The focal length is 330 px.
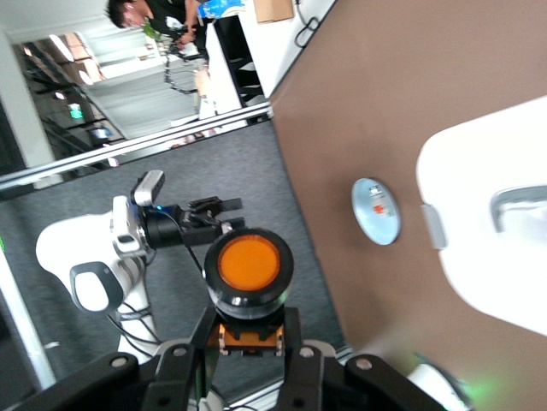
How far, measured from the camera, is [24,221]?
51.50 inches

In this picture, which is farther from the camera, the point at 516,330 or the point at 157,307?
the point at 157,307

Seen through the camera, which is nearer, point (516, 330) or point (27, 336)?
point (516, 330)

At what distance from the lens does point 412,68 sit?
1.965ft

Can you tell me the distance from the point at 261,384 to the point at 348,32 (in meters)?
1.445

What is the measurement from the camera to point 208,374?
0.131 meters

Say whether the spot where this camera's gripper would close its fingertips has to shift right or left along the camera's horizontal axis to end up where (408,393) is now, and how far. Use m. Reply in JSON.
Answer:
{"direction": "right", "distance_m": 0.049}

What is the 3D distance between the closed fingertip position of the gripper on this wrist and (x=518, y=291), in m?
0.337

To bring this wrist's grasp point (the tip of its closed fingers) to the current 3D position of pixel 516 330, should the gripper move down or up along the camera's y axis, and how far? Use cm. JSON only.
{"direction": "down", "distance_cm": 15.4}

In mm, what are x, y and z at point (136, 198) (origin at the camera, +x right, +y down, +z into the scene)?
(-227, -15, 537)

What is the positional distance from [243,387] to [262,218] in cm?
76.7

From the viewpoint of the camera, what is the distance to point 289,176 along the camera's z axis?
1511mm

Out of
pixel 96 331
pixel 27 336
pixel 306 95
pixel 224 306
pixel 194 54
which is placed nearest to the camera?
pixel 224 306

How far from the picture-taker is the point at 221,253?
130 mm

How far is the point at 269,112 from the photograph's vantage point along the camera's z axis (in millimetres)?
1440

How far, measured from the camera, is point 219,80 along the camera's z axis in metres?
2.326

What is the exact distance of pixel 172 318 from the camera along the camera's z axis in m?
1.434

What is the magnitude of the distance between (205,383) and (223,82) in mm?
2311

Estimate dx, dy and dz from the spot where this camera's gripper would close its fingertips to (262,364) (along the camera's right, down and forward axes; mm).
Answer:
(-49, 660, 1345)

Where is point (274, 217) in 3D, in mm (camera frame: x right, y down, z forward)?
(-4, 49, 1503)

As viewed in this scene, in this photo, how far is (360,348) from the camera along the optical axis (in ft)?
4.516

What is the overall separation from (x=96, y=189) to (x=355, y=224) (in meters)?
1.055

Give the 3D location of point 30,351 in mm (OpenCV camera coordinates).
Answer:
(-932, 548, 1245)

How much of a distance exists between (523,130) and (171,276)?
1.372 m

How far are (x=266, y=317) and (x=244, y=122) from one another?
140.7 centimetres

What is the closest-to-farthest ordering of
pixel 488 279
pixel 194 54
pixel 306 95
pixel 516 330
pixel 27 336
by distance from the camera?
pixel 488 279, pixel 516 330, pixel 306 95, pixel 27 336, pixel 194 54

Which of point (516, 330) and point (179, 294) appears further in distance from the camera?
point (179, 294)
